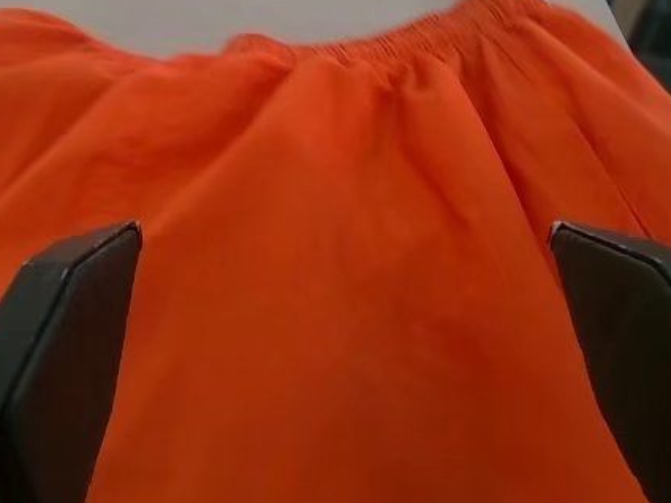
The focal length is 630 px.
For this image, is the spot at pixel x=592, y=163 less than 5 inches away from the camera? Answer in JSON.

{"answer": false}

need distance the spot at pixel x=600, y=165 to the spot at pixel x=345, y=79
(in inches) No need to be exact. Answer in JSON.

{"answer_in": 4}

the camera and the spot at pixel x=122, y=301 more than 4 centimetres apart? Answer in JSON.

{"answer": true}

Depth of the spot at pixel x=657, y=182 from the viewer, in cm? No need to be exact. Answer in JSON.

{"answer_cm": 20}

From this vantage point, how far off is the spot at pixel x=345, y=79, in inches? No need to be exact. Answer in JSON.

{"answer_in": 10}

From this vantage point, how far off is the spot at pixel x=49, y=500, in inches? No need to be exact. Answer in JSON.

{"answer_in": 3}

